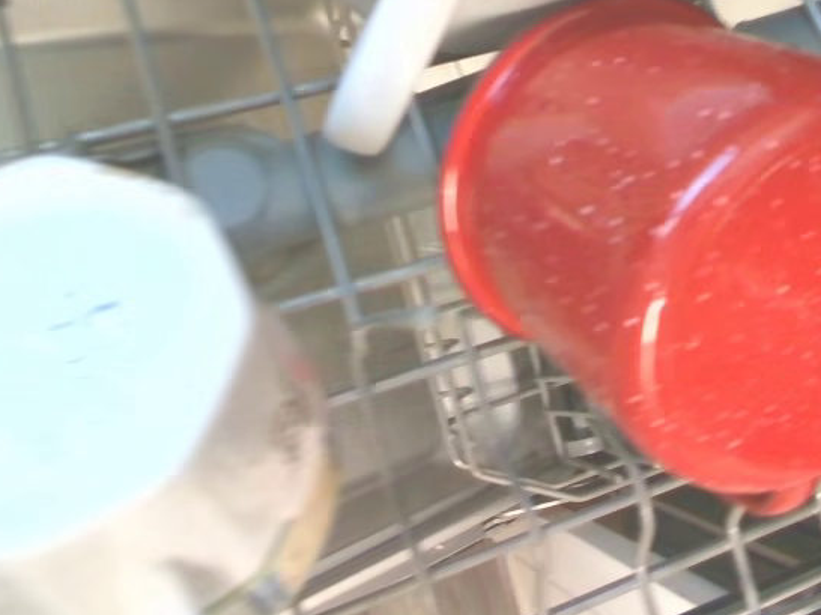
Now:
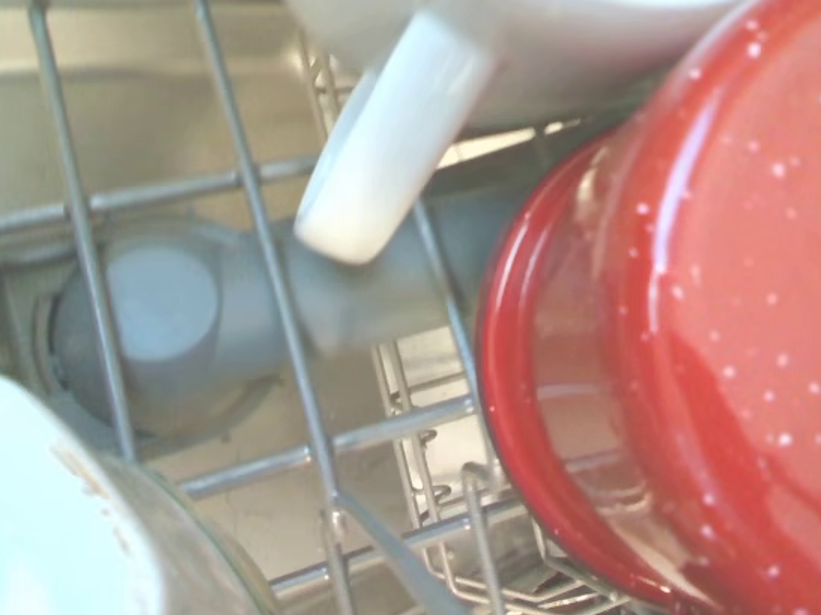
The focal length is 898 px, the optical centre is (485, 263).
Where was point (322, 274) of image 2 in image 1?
[343, 165]
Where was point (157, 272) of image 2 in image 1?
[222, 165]
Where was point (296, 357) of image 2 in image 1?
[326, 223]
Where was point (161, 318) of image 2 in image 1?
[227, 198]
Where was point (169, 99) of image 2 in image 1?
[225, 56]
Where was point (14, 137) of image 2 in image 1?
[96, 94]
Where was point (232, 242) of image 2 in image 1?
[276, 144]
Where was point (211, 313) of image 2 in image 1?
[263, 194]
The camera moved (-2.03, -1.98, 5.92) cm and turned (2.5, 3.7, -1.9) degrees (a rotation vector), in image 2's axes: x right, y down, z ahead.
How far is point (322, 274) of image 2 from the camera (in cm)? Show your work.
Same point in image 1: (343, 165)
Lens distortion: small
With the camera's turn undone = (343, 165) rotated by (-2.5, -3.7, 1.9) degrees = (286, 198)
Disparity in y = 198 - 274 = -76 px
Pixels from centre = 198 - 263 = -65 px
Depth = (focal length * move down - pixels from centre * move ahead) / disparity = (898 * (-1.98) - (-65) * 5.92) / (-76) = (-1778.04 - (-384.8)) / (-76) = -1393.24 / (-76) = 18.3 cm
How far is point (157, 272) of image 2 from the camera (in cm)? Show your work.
Same point in image 1: (222, 165)
Lens distortion: small
With the camera's turn undone = (222, 165) rotated by (-2.5, -3.7, 1.9) degrees = (162, 193)
Disparity in y = 193 - 272 = -79 px
Pixels from centre = 193 - 263 = -70 px
Depth = (focal length * move down - pixels from centre * move ahead) / disparity = (898 * (-1.98) - (-70) * 5.92) / (-79) = (-1778.04 - (-414.4)) / (-79) = -1363.64 / (-79) = 17.3 cm
